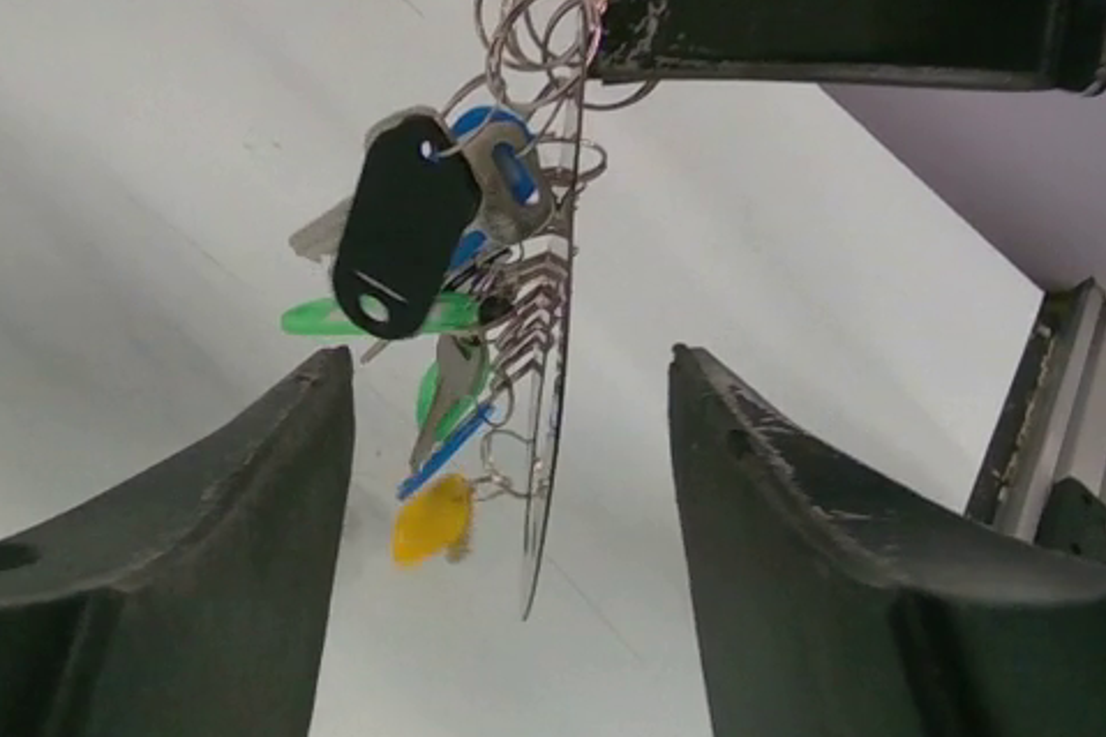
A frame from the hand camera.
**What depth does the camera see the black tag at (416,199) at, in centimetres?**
approx. 16.9 centimetres

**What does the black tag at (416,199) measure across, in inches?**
approx. 0.7 inches

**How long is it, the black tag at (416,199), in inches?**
approx. 1.6 inches

